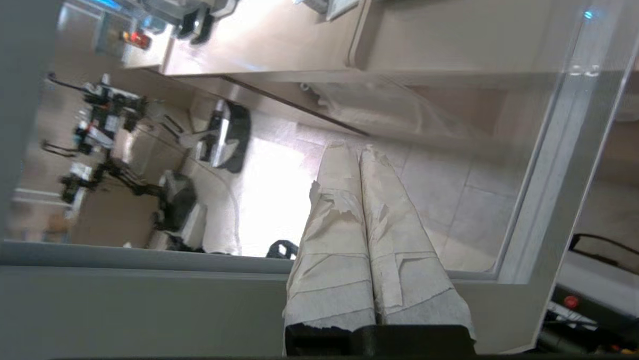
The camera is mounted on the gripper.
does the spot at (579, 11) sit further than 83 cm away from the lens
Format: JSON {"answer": false}
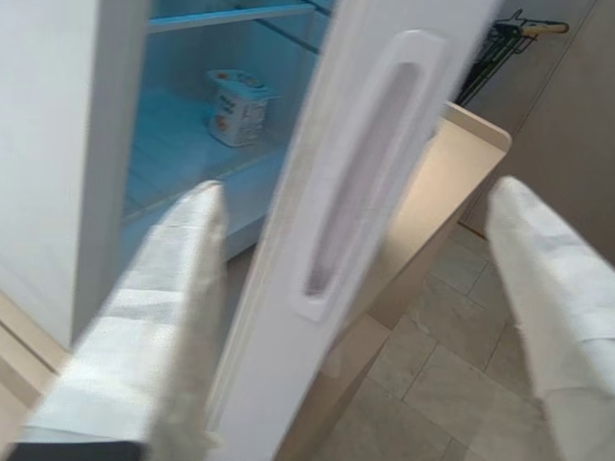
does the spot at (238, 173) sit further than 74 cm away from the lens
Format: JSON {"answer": false}
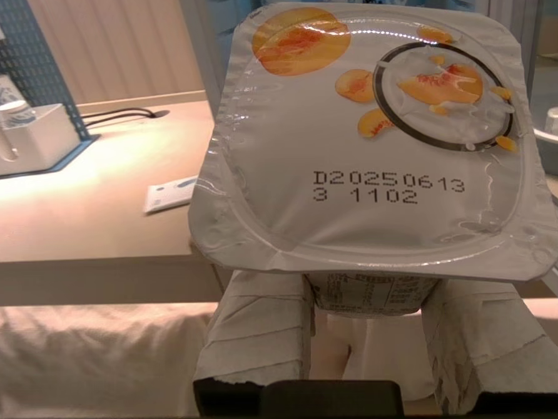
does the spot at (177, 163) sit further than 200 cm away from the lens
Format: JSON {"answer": false}
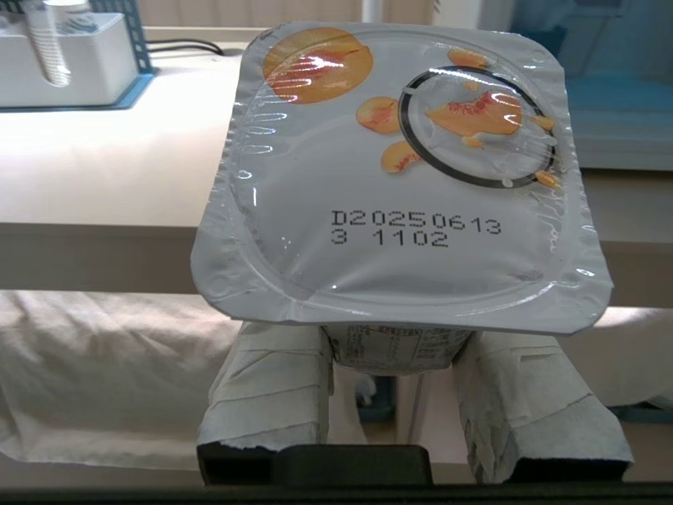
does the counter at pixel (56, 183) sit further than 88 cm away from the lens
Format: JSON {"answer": false}
